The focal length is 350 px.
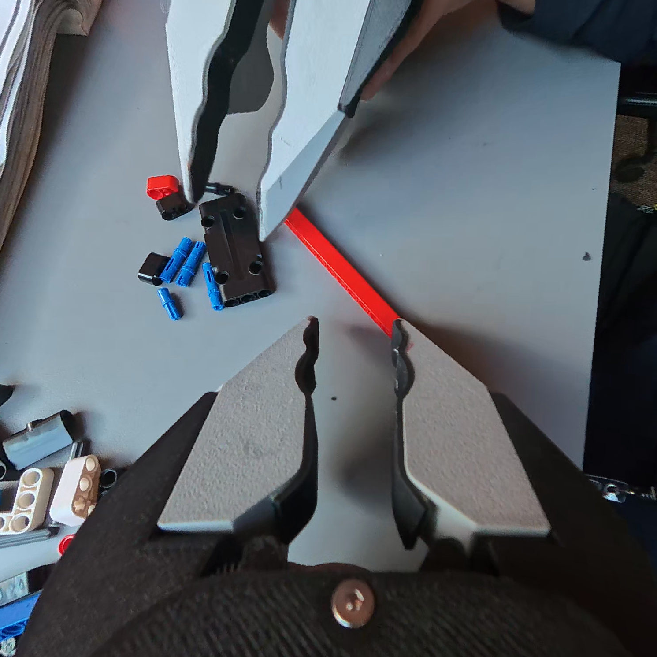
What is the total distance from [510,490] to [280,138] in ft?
0.479

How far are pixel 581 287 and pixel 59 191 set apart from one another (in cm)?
27.0

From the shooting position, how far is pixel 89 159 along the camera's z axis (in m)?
0.215

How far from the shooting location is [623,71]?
25.1 centimetres

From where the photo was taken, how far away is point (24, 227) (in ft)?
0.661

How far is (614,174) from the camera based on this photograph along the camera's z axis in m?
0.970

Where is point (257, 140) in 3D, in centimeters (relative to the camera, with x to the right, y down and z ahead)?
(-3.7, -10.3, 20.9)

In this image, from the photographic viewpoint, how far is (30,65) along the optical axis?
21.6 centimetres

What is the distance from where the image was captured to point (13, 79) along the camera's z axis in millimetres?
207

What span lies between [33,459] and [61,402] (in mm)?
25

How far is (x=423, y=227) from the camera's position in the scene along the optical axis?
7.07 inches

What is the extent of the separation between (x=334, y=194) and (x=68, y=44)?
0.203 meters

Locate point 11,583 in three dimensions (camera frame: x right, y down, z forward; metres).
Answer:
(-0.114, 0.093, 0.132)

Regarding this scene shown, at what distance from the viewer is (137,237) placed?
7.61 inches

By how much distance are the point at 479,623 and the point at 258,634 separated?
0.029 metres

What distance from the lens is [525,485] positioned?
0.065 meters

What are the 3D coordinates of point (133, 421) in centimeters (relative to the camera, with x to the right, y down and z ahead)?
(-8.3, 4.1, 15.8)

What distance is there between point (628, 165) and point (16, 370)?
1.349 metres
